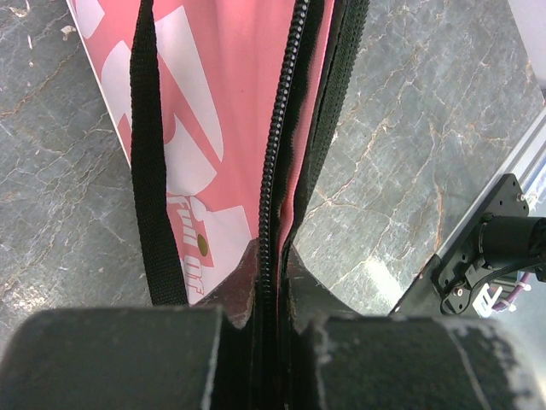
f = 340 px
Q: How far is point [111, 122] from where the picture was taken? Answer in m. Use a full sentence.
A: The distance between the lens and point [111, 122] is 0.222 m.
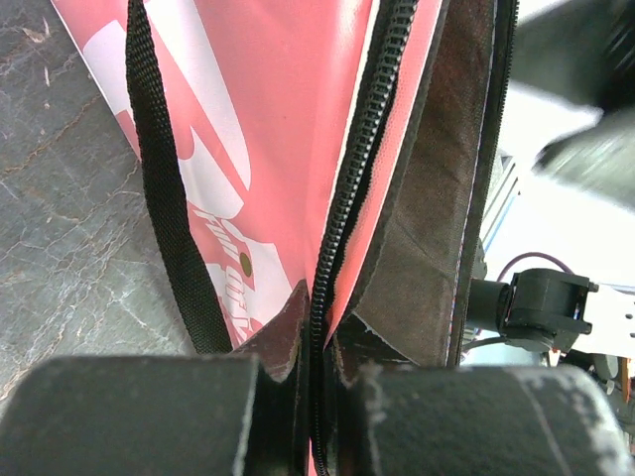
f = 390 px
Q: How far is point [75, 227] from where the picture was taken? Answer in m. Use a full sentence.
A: The distance between the lens and point [75, 227] is 0.192 m.
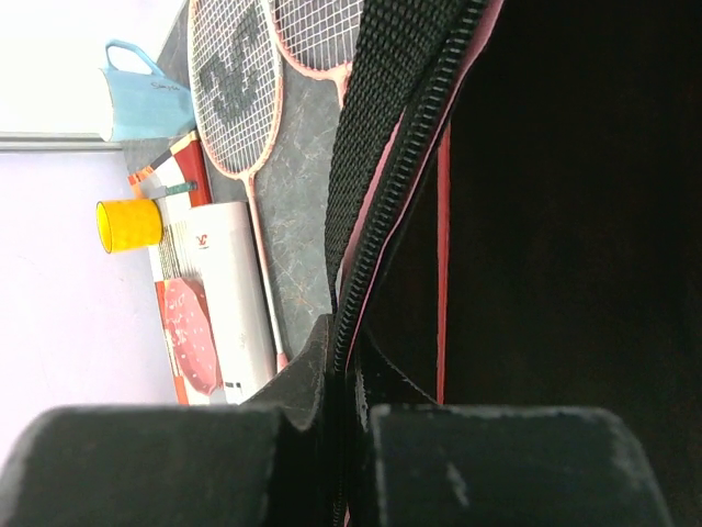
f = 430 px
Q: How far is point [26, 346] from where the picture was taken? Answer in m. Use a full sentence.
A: The distance between the lens and point [26, 346] is 0.755 m.
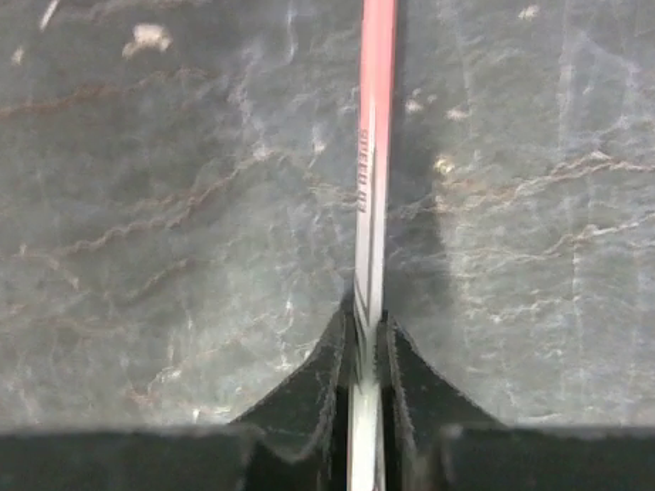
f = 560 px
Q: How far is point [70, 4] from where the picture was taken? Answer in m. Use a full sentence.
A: The distance between the lens and point [70, 4] is 0.133 m.
